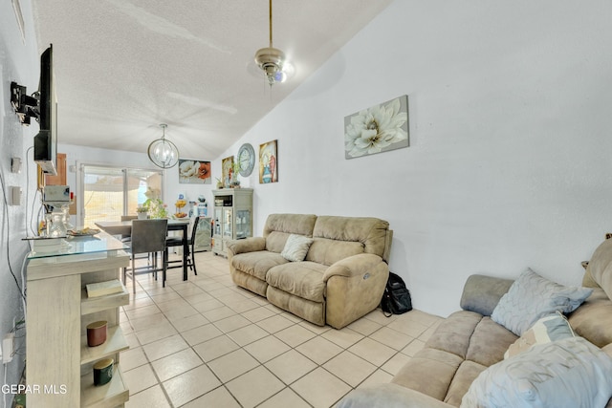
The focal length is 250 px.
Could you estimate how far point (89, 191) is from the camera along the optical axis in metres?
5.18

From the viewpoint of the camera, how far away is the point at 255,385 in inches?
64.0

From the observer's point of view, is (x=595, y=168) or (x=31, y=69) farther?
(x=31, y=69)

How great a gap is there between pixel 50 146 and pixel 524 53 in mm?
3314

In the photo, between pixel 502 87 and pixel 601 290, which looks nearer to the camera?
pixel 601 290

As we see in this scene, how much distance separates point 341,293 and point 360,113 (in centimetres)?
215

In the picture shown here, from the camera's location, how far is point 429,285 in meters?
2.57

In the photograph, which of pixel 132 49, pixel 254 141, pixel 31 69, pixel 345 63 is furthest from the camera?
pixel 254 141

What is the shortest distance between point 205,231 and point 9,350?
480 cm

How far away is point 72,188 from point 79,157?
644 millimetres

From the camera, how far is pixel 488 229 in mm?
2193

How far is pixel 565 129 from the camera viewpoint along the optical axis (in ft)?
5.96

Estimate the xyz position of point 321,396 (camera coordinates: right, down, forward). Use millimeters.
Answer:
(97, 1181, 1534)

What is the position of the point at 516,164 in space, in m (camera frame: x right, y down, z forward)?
(1.73, -0.32, 2.04)

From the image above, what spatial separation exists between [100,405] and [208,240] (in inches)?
190

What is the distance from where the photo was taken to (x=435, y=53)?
8.20 feet

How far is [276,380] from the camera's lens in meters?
1.67

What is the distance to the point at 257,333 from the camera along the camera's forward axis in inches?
89.0

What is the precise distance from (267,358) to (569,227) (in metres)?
2.43

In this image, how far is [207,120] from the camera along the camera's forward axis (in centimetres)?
454

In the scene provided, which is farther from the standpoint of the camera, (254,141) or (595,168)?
(254,141)

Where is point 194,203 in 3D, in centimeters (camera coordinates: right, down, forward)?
(-284, -2, 636)

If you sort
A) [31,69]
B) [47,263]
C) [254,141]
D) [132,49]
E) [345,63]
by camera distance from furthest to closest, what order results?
1. [254,141]
2. [345,63]
3. [132,49]
4. [31,69]
5. [47,263]
